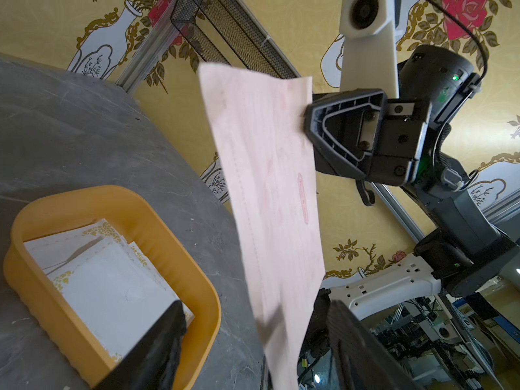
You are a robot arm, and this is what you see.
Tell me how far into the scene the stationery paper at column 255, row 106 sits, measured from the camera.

89mm.

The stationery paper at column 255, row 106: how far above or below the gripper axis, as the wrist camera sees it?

Up: 76mm.

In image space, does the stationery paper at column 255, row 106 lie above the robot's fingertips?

Yes.

